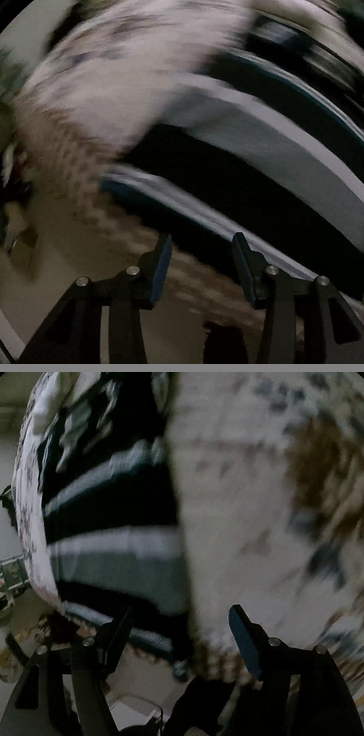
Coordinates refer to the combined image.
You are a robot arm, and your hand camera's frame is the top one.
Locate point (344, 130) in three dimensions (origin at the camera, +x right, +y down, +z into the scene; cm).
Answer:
(30.2, -10.6, 21.6)

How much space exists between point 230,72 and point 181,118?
136 mm

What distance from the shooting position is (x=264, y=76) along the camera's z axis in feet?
0.852

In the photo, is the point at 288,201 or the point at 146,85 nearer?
the point at 288,201

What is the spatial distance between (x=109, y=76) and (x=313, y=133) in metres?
0.407

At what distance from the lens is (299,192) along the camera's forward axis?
208 mm

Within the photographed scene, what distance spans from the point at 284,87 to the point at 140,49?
0.324m

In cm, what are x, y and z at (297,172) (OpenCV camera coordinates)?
(16.3, -1.6, 21.3)

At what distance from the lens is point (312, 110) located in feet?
0.764

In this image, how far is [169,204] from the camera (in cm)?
23.8

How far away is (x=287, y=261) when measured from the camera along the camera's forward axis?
198 mm

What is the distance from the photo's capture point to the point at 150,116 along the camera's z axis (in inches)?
10.53

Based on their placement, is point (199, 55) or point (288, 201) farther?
point (199, 55)

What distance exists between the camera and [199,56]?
287 millimetres

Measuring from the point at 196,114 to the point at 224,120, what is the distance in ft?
0.139

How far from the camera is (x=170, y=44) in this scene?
0.312 metres
